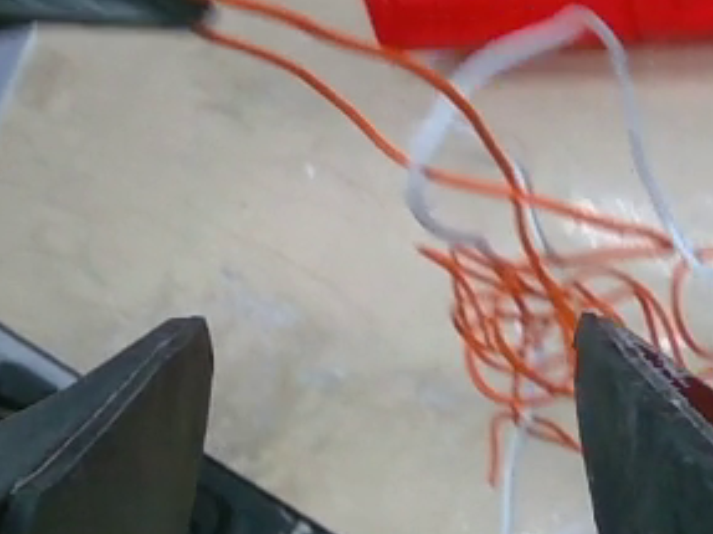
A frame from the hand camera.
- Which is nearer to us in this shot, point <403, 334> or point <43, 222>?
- Point <403, 334> is nearer the lens.
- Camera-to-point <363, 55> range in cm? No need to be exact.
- Estimated at 48cm.
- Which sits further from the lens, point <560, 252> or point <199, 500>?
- The farther one is point <199, 500>.
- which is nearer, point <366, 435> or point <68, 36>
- Pretty sure it's point <366, 435>.
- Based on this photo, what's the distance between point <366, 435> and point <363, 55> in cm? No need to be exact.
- I'd say 18cm.
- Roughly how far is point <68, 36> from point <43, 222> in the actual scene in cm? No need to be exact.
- It comes to 13cm.
